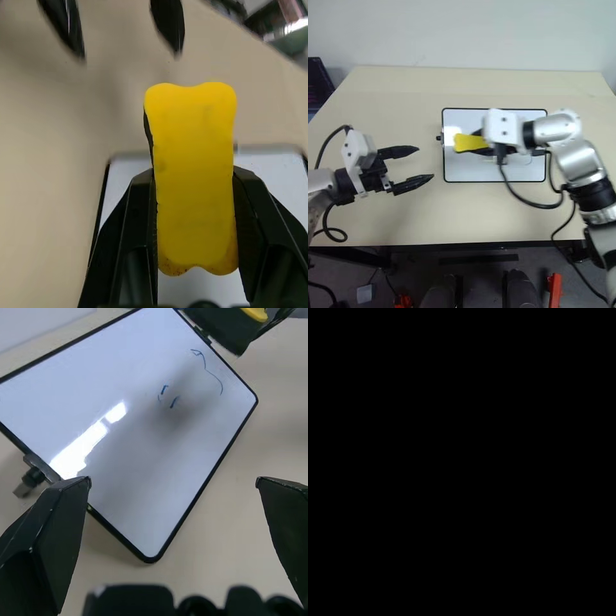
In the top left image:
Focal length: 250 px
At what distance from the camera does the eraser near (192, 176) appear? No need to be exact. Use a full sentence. The eraser near (192, 176) is at a depth of 8 centimeters.
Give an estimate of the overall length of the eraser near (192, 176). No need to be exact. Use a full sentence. Lengthwise, the eraser near (192, 176) comes in at around 6 centimeters.
